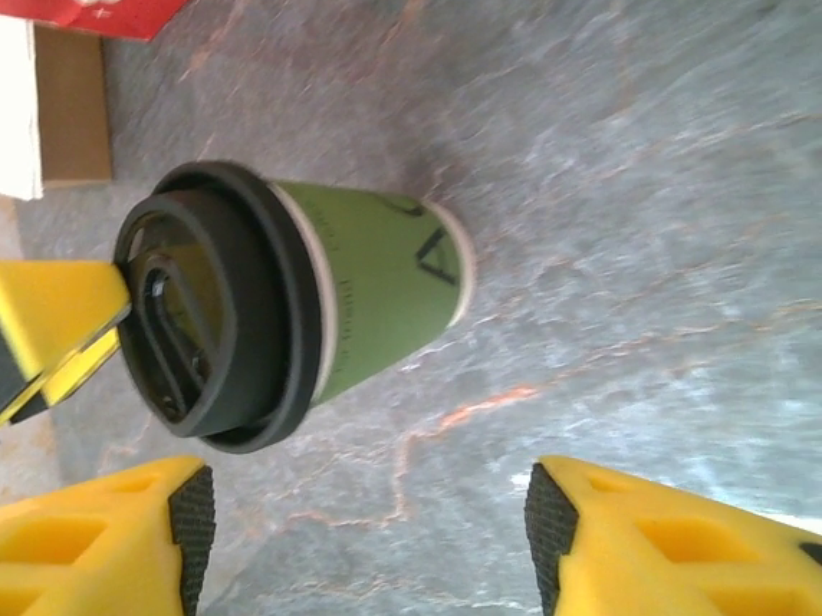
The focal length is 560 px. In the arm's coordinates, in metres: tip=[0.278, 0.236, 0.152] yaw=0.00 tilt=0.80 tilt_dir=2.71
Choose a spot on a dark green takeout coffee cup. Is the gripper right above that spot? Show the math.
Dark green takeout coffee cup: at (280, 292)
Where the gripper would land: (643, 328)
Offset right in the picture ≈ -0.054 m
Offset up in the picture ≈ 0.022 m
Picture right, in the arm's axes = (cos(yaw), sin(yaw)) = (cos(0.00), sin(0.00)) = (1.000, 0.000)
Picture up, in the arm's axes = (-sin(yaw), cos(yaw)) = (0.000, 1.000)
Move = offset right × picture right + offset up × picture up = -0.054 × (1.000, 0.000) + 0.022 × (0.000, 1.000) = (-0.054, 0.022) m
New position = tip + move = (0.278, 0.236) + (-0.054, 0.022) = (0.224, 0.258) m
Length of the move = √((-0.054)² + 0.022²) = 0.058 m
Lined up (within 0.02 m)? 0.058 ≥ 0.02, so no
